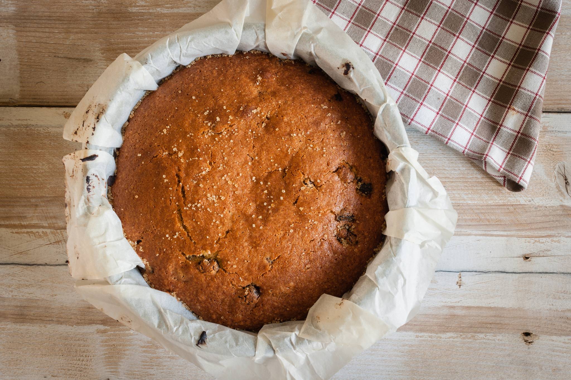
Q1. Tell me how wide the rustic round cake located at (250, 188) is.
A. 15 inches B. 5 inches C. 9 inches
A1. C

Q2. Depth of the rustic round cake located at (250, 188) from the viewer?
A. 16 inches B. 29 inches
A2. A

